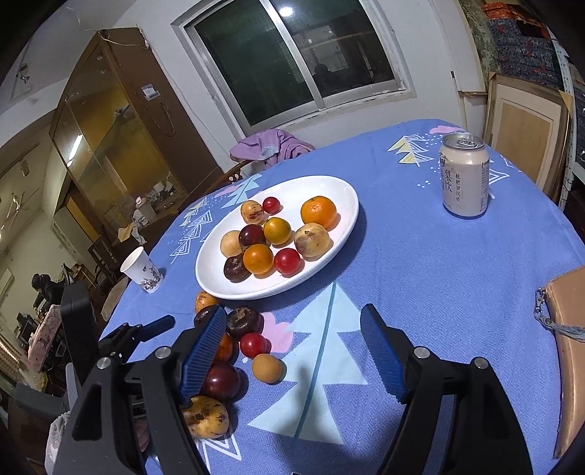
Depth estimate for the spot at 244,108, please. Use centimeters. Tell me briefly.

In this image, the depth of the spot at 244,108 is roughly 131.9 cm.

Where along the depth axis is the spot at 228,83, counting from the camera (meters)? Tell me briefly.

The camera sees the spot at 228,83 at a depth of 1.186 m.

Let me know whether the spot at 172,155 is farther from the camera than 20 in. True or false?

true

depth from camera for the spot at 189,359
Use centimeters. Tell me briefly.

Along the camera's viewing axis, the spot at 189,359 is 7.2 cm out.

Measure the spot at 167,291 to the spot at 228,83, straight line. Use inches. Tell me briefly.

The 3D distance between the spot at 167,291 and the spot at 228,83 comes to 58.1 in.

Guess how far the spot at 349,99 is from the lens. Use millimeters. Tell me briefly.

Relative to the camera, the spot at 349,99 sits at a depth of 1134 mm.

